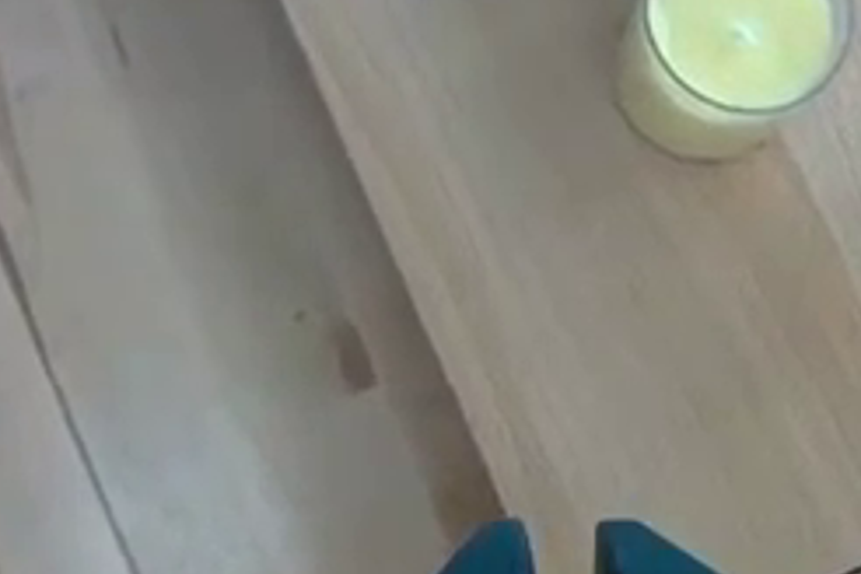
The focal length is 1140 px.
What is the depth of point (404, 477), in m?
0.335
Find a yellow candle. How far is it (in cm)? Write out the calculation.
Location: (736, 40)
Opposite edges: (640, 1), (829, 77)
Apparent size = √((829 − 640)² + (77 − 1)²) = 204 px
Real size ≈ 4.9 cm
Depth = focal length × real size / apparent size = 1140 × 4.9 / 204 = 27.4 cm
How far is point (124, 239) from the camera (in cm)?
33.6
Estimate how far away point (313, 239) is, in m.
0.340
